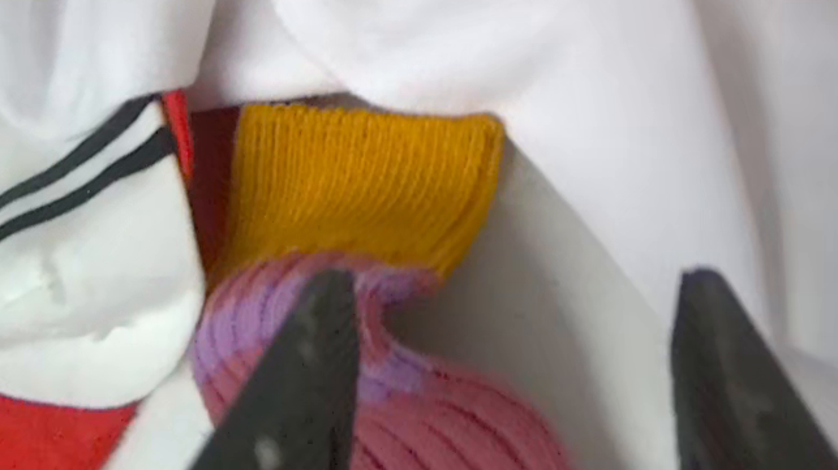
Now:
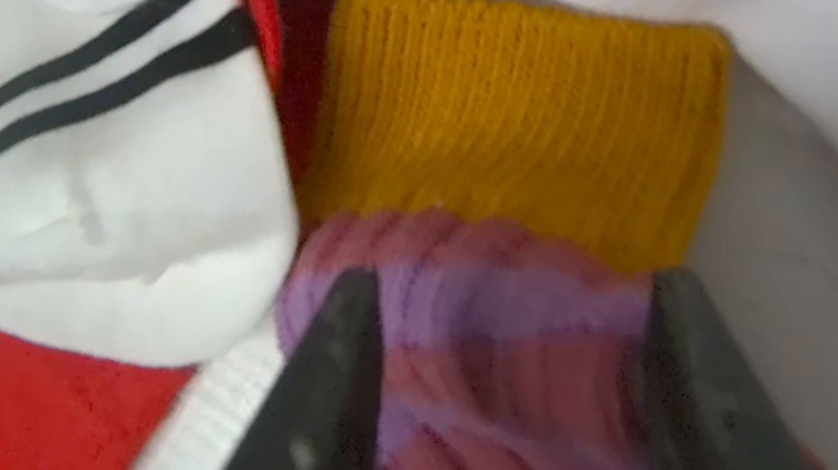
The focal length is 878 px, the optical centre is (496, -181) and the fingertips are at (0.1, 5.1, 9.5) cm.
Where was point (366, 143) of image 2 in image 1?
[260, 222]
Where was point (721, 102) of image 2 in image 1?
[491, 168]
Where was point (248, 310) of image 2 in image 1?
[171, 354]
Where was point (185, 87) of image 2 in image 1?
[125, 187]
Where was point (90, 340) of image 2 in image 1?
[56, 391]
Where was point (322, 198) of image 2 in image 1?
[225, 263]
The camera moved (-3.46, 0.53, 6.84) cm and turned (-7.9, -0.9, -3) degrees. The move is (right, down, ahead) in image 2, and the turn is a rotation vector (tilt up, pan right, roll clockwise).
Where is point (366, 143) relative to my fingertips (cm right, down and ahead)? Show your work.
In image 1: (260, 222)
Lens distortion: small
Corrected for the turn = (260, 222) rotated by (7.9, 0.9, 3) degrees = (270, 70)
Disparity in x = 270 - 366 = -96 px
Pixels from centre = 270 - 496 = -226 px
Depth = (focal length * move right - pixels from centre * move ahead) / disparity = (878 * (-3.46) - (-226) * 6.84) / (-96) = (-3037.88 - (-1545.84)) / (-96) = -1492.04 / (-96) = 15.5 cm
Right of the camera: about -2.3 cm
Down from the camera: about 5.4 cm
From the fingertips = (right, down, depth) - fingertips = (-2.3, 5.4, 15.5) - (0.1, 5.1, 9.5) = (-2.4, 0.3, 6.0) cm
Is that point where the fingertips would close? no
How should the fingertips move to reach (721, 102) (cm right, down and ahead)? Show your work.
In image 1: (491, 168)
Lens distortion: small
Corrected for the turn = (491, 168) rotated by (7.9, 0.9, 3) degrees = (490, 34)
Disparity in x = 490 - 721 = -231 px
Pixels from centre = 490 - 496 = -6 px
Depth = (focal length * move right - pixels from centre * move ahead) / disparity = (878 * (-3.46) - (-6) * 6.84) / (-231) = (-3037.88 - (-41.04)) / (-231) = -2996.84 / (-231) = 13.0 cm
Right of the camera: about 3.3 cm
Down from the camera: about 3.9 cm
From the fingertips = (right, down, depth) - fingertips = (3.3, 3.9, 13.0) - (0.1, 5.1, 9.5) = (3.2, -1.2, 3.5) cm
Is that point where the fingertips would close? no
